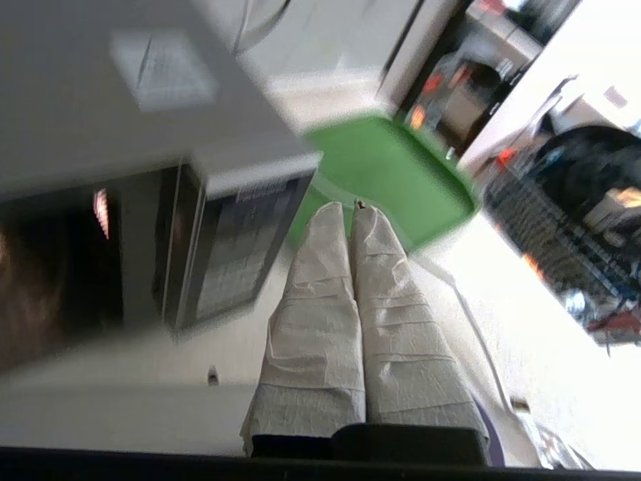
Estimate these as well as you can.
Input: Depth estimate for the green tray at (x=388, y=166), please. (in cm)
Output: approximately 78.2 cm
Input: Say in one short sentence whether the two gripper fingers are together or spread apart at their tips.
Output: The gripper fingers are close together at their tips.
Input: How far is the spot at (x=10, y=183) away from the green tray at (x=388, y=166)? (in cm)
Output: approximately 63.8 cm
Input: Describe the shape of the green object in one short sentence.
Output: It is a flat rectangle with rounded corners.
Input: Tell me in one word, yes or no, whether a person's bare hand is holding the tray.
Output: No
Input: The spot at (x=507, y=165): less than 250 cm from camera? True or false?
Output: true
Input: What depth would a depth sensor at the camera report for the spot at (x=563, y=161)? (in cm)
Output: approximately 115.3 cm
